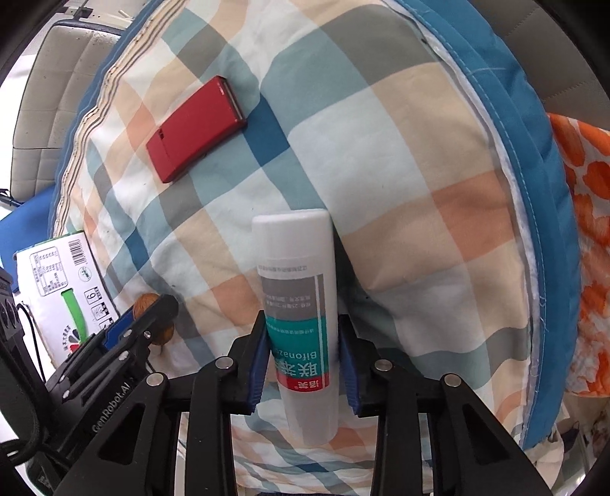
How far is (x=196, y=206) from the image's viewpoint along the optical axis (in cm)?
11.5

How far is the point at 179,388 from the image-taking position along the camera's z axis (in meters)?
0.063

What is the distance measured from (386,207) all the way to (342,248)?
1.06 inches

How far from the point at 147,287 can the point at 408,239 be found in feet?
0.588

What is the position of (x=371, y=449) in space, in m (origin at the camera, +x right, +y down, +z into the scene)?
(0.057, 0.158, 0.140)

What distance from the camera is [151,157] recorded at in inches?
4.29

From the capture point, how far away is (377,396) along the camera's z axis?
0.063m

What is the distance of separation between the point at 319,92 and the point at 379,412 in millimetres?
113

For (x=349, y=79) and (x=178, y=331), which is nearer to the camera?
(x=349, y=79)

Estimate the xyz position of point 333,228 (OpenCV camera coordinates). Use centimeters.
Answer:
(1.3, -1.2, 9.5)

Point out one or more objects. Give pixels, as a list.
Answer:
- orange-patterned fabric [587, 248]

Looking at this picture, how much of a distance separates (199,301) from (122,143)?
12.8 centimetres

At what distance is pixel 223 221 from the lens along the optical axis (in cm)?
11.2

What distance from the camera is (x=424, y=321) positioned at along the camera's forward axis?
9.1cm

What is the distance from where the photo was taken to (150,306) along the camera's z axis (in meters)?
0.134

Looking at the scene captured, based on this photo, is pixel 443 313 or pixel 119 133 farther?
pixel 119 133

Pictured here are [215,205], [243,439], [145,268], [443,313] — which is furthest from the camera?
[243,439]

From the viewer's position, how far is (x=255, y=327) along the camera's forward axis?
0.101 metres
